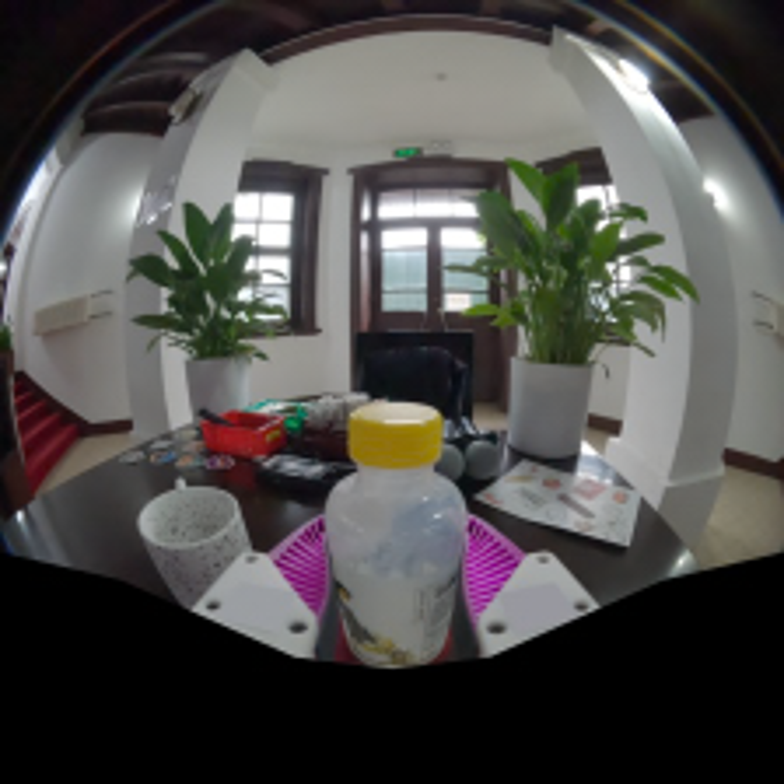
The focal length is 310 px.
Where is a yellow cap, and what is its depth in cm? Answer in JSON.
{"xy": [379, 435], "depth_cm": 11.2}
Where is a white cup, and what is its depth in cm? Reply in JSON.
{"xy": [190, 533], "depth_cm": 20.8}
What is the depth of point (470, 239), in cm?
311.0
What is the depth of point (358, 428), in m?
0.118
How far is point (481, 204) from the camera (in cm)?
47.7
